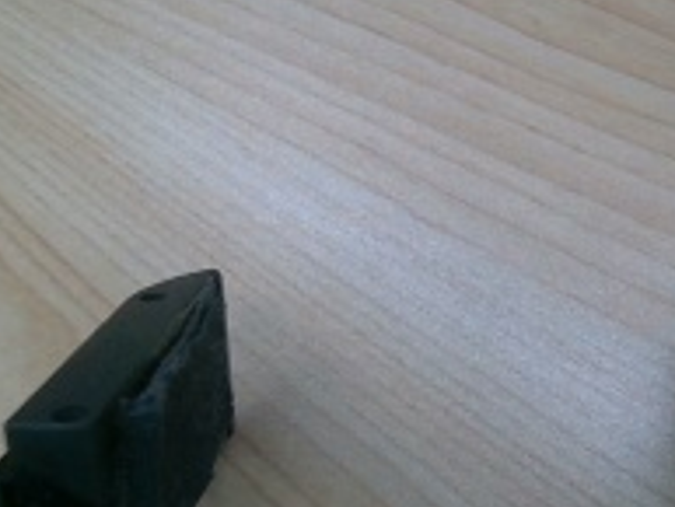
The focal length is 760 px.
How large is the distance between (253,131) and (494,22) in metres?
0.050

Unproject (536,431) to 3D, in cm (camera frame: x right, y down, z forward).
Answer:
(2.7, 2.4, 10.2)

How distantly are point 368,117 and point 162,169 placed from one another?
3.6 centimetres

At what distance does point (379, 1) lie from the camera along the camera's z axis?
147 millimetres

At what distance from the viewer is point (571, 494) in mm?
97

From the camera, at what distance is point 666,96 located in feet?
0.423

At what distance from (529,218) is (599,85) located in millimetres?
32

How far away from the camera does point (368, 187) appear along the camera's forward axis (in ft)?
0.412

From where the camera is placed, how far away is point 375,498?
3.95 inches

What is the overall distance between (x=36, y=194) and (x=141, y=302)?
0.058 metres

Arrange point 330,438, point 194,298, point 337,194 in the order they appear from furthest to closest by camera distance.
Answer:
1. point 337,194
2. point 330,438
3. point 194,298

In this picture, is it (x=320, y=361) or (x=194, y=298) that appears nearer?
(x=194, y=298)

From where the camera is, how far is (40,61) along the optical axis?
148 millimetres

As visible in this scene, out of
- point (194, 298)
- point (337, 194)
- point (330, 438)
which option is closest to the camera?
point (194, 298)

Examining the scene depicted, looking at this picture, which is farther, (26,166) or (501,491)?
(26,166)

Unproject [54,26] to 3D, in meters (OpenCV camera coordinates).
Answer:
(-0.053, -0.043, 0.152)

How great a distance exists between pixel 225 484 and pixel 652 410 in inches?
2.34

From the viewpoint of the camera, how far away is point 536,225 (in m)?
0.118

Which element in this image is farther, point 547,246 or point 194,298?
point 547,246

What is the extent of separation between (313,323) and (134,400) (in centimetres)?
4.8

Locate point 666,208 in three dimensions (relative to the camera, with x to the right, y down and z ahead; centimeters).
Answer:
(5.3, -0.7, 11.7)

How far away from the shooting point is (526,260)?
11.5 centimetres

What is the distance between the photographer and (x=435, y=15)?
0.144 metres
